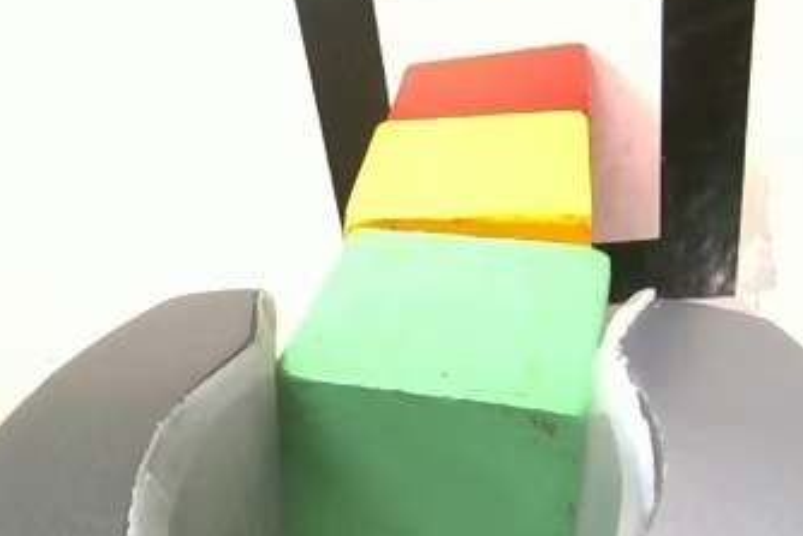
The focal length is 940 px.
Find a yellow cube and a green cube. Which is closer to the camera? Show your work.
Yellow cube: at (510, 176), depth ~ 16.0 cm
Green cube: at (453, 477), depth ~ 11.0 cm
Depths: 11.0 < 16.0
Closer to the camera: green cube
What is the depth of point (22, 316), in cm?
29.6
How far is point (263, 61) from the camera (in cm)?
22.7
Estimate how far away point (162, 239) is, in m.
0.265
